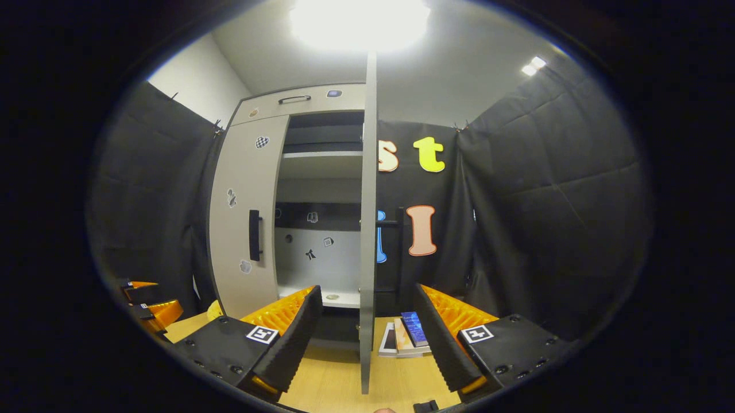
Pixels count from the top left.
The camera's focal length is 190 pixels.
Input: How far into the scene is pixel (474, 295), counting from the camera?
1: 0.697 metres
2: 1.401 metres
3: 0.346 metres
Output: 1
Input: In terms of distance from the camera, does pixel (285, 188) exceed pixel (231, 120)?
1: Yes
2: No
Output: 1
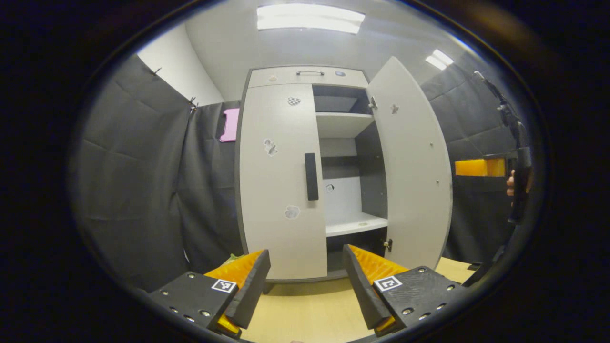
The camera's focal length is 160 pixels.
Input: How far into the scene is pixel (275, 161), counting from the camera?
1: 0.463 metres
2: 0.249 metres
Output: 1
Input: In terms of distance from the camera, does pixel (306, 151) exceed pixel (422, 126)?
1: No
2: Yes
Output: 2
